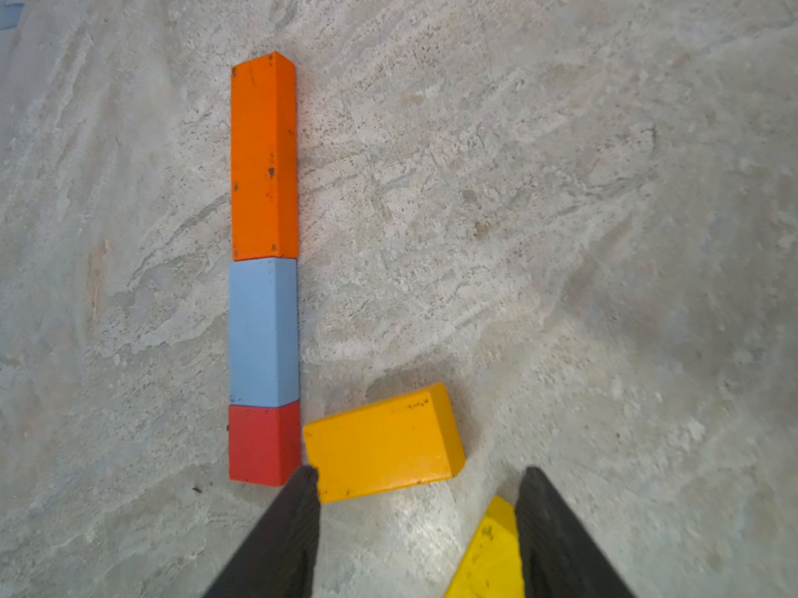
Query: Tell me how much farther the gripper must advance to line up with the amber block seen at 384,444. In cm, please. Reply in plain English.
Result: Moving straight along its axis, the tool tip reaches the level of the amber block seen at 384,444 after 4.8 cm.
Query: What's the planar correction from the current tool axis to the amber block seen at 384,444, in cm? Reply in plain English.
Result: To center the amber block seen at 384,444 on the tool axis, the gripper moves 1.5 cm to the left and 4.4 cm down.
